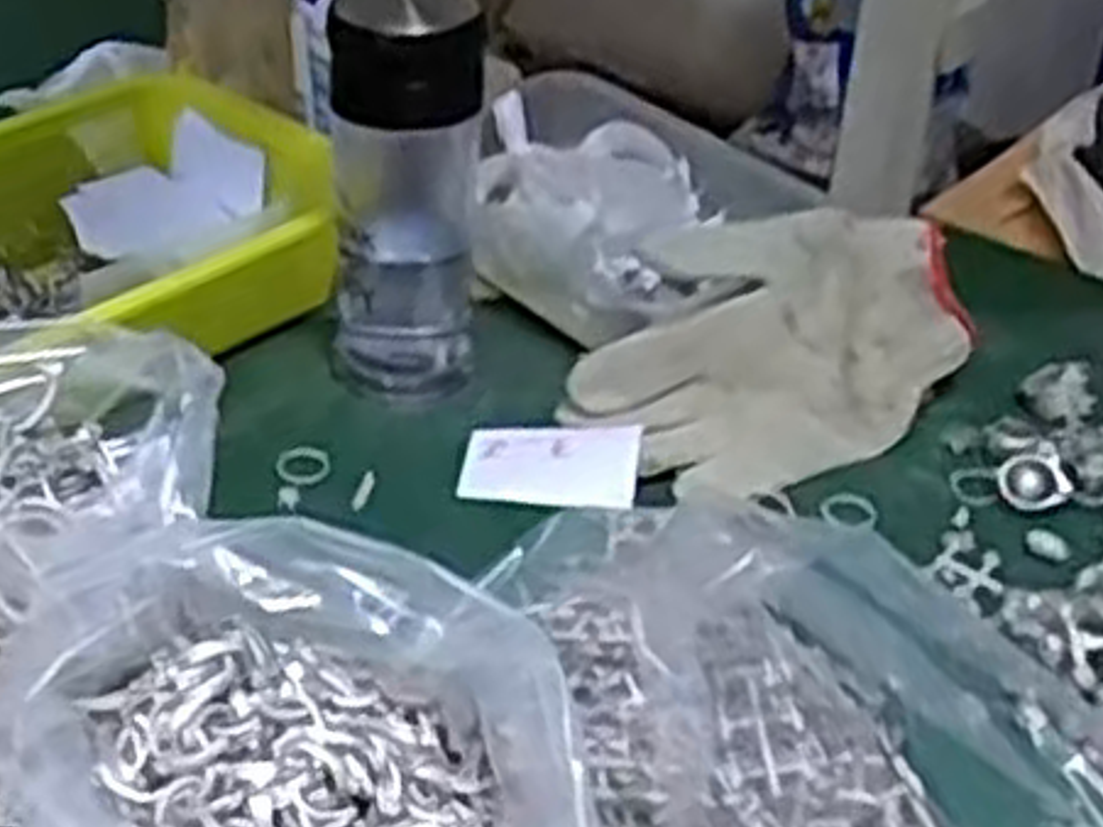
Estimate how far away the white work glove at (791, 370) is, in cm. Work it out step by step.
Opposite edges: (556, 409), (975, 344)
True size ≈ 19.0 cm
Size in the image = √((975 - 556)² + (409 - 344)²) = 424 px
Focal length ≈ 1630 px
Distance from the camera = focal length · true size / size in the image = 1630 · 19.0 / 424 = 73.0 cm
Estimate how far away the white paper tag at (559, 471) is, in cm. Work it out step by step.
Opposite edges: (461, 463), (637, 467)
True size ≈ 7.6 cm
Size in the image = √((637 - 461)² + (467 - 463)²) = 176 px
Distance from the camera = focal length · true size / size in the image = 1630 · 7.6 / 176 = 70.4 cm
